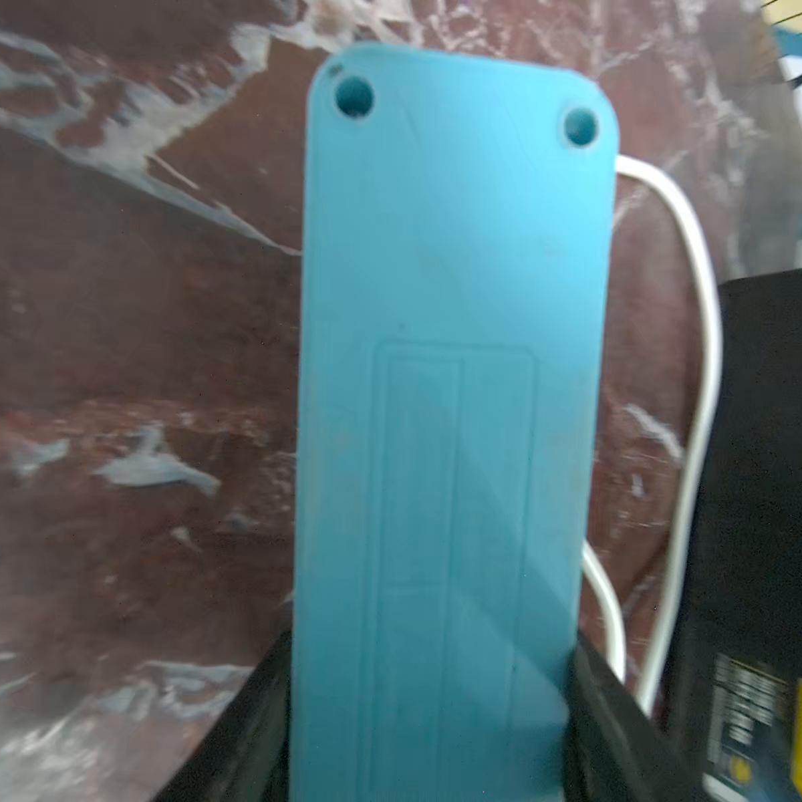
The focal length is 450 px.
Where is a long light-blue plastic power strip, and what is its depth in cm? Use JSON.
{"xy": [455, 260], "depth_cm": 7.0}
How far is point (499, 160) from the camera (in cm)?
7.0
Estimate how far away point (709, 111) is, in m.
0.292
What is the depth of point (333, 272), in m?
0.069
